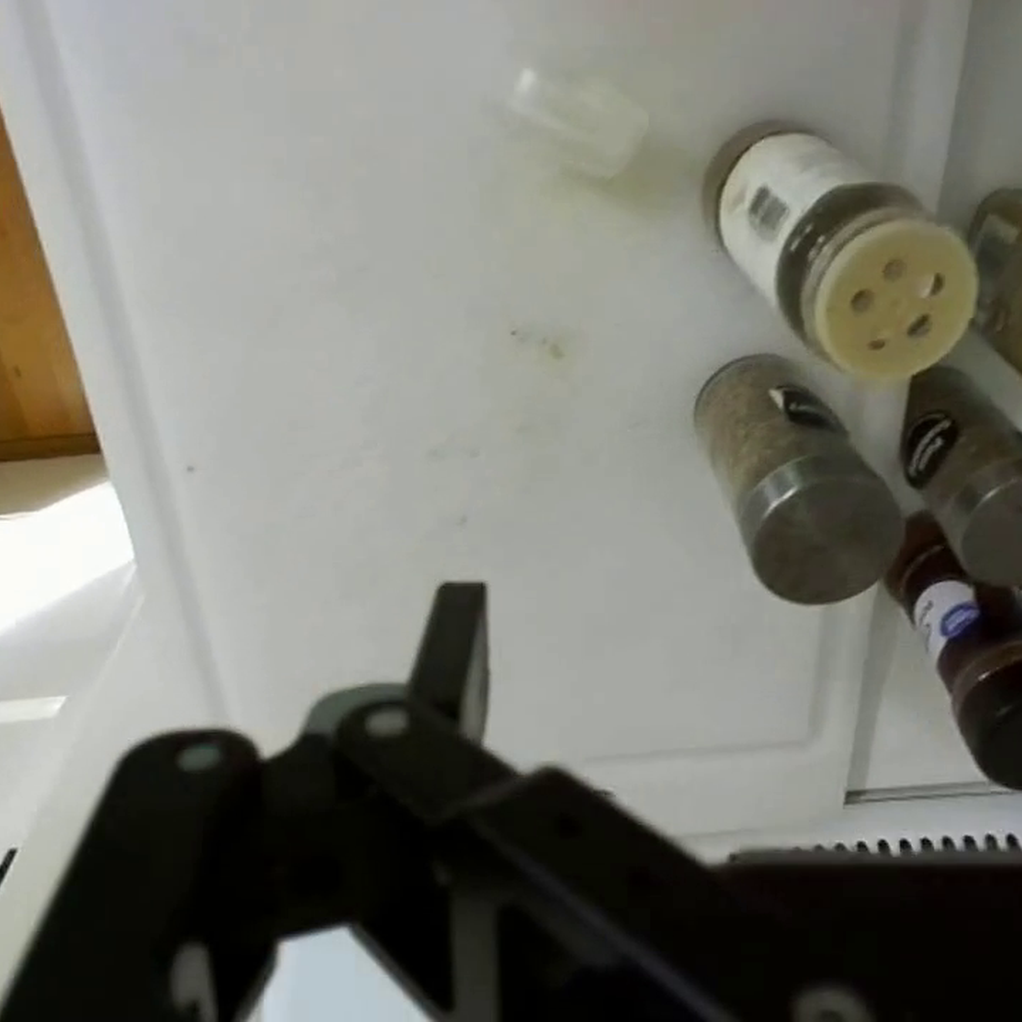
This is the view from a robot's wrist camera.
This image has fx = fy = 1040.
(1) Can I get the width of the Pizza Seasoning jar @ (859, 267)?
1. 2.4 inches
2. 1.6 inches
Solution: 2
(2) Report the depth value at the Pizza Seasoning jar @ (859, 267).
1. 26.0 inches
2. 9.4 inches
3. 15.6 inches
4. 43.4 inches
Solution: 2
